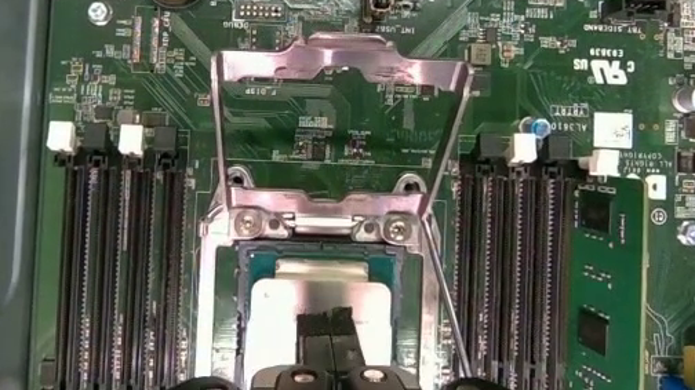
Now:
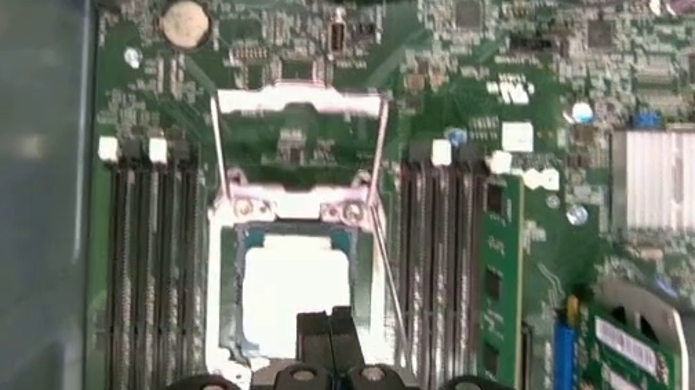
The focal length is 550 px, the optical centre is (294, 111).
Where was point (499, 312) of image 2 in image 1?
[604, 367]
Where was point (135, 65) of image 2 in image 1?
[103, 24]
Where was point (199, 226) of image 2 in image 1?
[186, 245]
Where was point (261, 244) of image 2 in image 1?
[272, 273]
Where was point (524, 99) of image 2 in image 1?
[622, 81]
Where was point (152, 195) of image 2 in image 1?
[122, 201]
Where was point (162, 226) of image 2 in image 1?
[134, 245]
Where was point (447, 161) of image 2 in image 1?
[530, 159]
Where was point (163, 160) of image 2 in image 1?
[138, 153]
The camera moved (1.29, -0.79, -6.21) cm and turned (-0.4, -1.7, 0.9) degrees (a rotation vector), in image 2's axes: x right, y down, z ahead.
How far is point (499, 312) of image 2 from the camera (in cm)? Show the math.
Match in image 1: (604, 367)
Lens distortion: small
With the camera's turn undone = (604, 367) rotated by (0.4, 1.7, -0.9) degrees = (629, 362)
Parallax in x = 629 - 499 = 130 px
Pixels from centre = 629 - 294 = 335 px
Depth = (focal length * move right - pixels from centre * move ahead) / parallax = (550 * 1.29 - 335 * (-6.21)) / 130 = (709.5 - (-2080.35)) / 130 = 2789.85 / 130 = 21.5 cm
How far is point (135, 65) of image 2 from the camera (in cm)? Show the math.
Match in image 1: (103, 24)
Lens distortion: small
With the camera's turn undone = (103, 24) rotated by (0.4, 1.7, -0.9) degrees = (120, 24)
Parallax in y = 24 - 65 = -41 px
Pixels from centre = 24 - 111 = -87 px
Depth = (focal length * move down - pixels from centre * move ahead) / parallax = (550 * (-0.79) - (-87) * (-6.21)) / (-41) = (-434.5 - 540.27) / (-41) = -974.77 / (-41) = 23.8 cm
